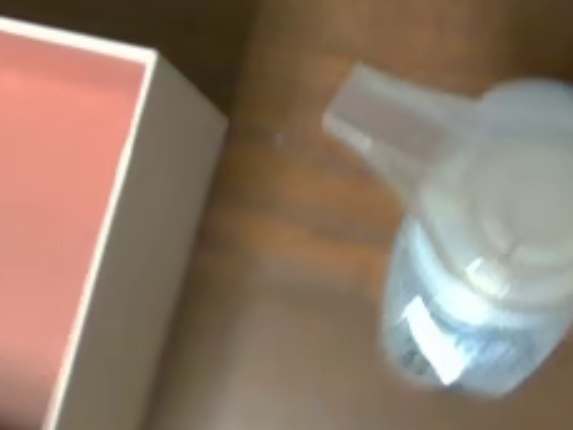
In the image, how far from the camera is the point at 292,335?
0.311 metres

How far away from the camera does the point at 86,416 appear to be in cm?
25.5

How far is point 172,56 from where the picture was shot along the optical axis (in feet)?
1.079

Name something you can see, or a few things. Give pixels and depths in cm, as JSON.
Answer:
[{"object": "container", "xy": [109, 375], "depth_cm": 26.4}, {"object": "bottle", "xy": [513, 250], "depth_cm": 17.2}]

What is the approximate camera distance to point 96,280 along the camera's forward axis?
23.0 centimetres

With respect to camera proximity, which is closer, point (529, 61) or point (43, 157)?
point (529, 61)

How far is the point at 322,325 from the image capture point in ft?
1.016

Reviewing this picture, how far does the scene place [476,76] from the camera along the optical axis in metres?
0.310

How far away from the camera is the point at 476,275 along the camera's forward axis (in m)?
0.168

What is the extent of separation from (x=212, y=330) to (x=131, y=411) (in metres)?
0.043

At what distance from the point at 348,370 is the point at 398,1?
0.139 metres

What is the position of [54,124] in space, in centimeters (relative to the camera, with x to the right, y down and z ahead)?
(-9.8, -3.8, 33.4)

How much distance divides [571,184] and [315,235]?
14.2cm

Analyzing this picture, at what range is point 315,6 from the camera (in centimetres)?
32.3

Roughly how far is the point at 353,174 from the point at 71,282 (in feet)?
0.394

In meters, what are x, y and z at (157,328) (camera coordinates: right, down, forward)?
(-0.049, 0.043, 0.305)
